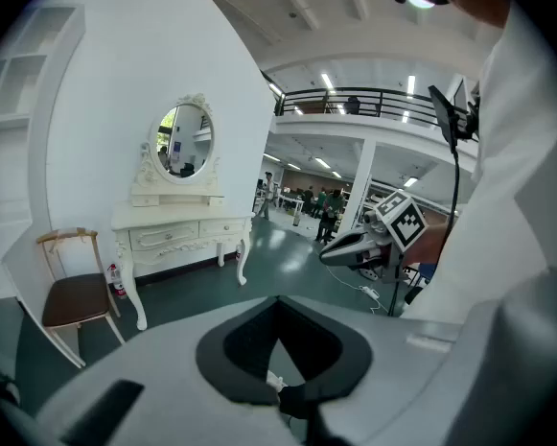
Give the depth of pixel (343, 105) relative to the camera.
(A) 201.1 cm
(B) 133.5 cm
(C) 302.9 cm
C
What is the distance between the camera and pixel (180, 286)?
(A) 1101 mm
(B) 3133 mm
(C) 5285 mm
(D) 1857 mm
A
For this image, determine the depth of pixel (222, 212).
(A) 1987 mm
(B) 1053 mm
B
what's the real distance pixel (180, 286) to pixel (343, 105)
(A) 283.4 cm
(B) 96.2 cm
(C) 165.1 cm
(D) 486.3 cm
D
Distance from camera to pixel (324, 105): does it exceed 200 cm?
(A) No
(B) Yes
B
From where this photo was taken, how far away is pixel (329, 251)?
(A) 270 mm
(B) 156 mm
A
